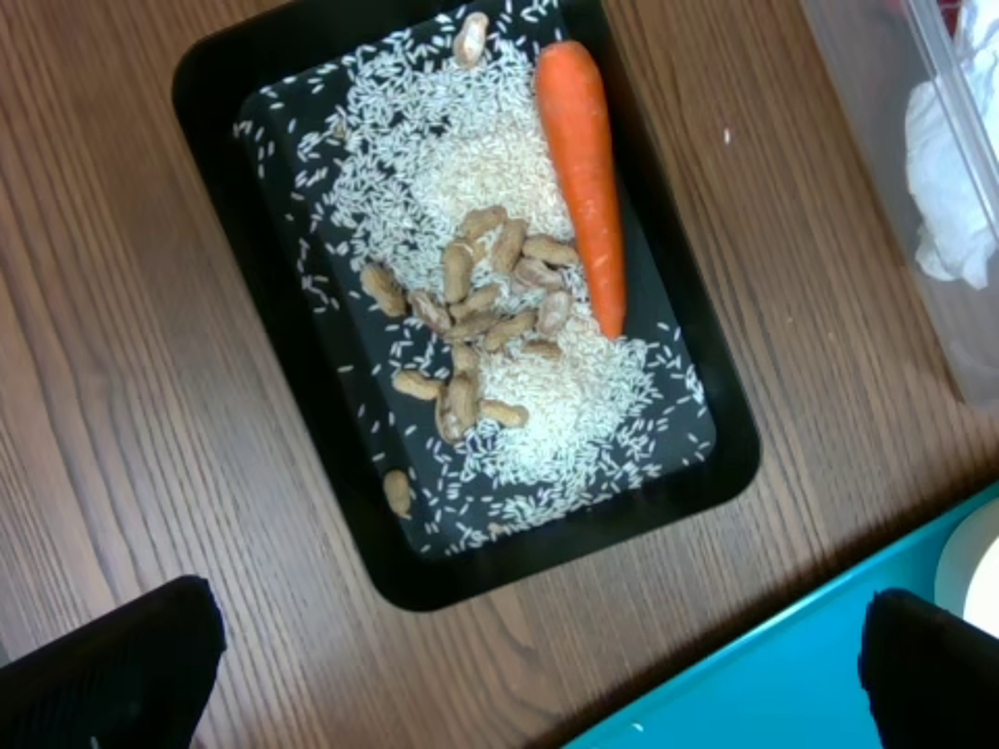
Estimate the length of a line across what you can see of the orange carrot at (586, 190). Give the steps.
Real span ~ 2.3 cm
Edges: (564, 194), (616, 185)
Apparent span = sqrt((616 - 564)**2 + (194 - 185)**2) = 53 px
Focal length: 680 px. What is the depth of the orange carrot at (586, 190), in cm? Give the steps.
Distance = focal length * real span / apparent span = 680 * 2.3 / 53 = 29.5 cm
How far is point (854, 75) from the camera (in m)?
0.31
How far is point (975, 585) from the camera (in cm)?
29.5
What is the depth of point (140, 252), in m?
0.33
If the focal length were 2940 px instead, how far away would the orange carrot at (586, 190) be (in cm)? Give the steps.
Distance = focal length * real span / apparent span = 2940 * 2.3 / 53 = 127.6 cm
